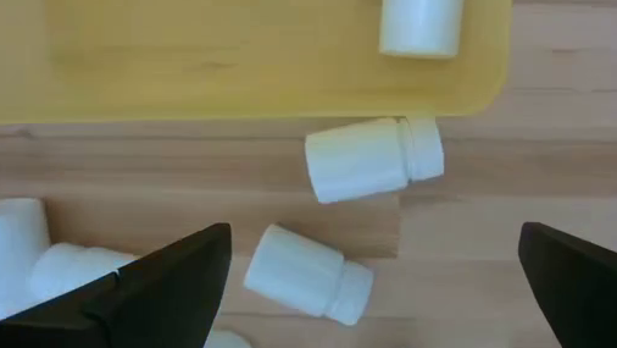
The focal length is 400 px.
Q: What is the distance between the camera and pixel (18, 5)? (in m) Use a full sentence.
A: Relative to the camera, pixel (18, 5) sits at a depth of 0.242 metres.
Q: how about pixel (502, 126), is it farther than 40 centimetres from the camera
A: no
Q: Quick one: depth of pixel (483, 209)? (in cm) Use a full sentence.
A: The camera is separated from pixel (483, 209) by 24.0 centimetres.
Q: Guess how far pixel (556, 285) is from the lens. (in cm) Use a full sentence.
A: From where the picture was taken, pixel (556, 285) is about 8.6 centimetres away.
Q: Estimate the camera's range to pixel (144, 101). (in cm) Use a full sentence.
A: Seen from the camera, pixel (144, 101) lies at a depth of 24.7 centimetres.
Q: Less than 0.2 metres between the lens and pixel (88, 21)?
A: no
